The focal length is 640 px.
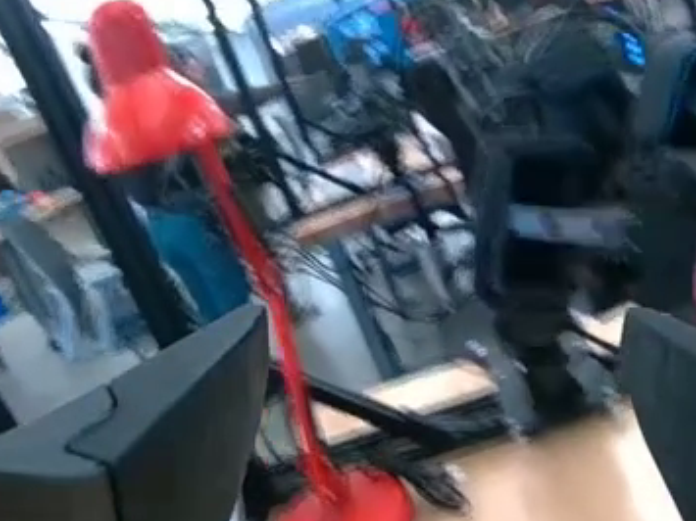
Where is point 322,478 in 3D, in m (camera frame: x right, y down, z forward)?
(-0.024, 0.220, 0.658)

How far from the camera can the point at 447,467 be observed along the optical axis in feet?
2.286

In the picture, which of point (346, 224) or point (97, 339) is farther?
point (97, 339)

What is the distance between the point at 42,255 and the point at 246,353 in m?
3.530

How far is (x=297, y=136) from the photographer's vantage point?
285.5 cm

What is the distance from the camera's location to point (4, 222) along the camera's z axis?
3350mm

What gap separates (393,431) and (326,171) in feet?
5.384

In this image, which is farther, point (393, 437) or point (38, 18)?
point (393, 437)

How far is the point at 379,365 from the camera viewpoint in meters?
2.149

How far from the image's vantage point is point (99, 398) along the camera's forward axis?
74 millimetres

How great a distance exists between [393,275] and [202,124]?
2.644 meters

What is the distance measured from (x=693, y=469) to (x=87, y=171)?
647 millimetres

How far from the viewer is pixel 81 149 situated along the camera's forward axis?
638 mm

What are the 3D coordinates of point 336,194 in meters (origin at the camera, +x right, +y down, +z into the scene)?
(-0.037, -0.233, 2.238)

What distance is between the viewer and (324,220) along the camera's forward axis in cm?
205.5

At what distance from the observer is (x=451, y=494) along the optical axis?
653 mm

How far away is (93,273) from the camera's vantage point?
130.70 inches

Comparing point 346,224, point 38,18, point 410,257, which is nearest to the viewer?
point 38,18

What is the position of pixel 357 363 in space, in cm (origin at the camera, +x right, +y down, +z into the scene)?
(4.6, 41.7, 263.6)

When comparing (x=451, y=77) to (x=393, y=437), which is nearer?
(x=451, y=77)

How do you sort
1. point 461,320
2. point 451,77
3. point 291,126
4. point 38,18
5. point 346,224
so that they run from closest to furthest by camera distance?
point 451,77
point 38,18
point 346,224
point 461,320
point 291,126

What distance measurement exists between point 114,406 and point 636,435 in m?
0.662

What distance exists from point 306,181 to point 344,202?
1.330ft
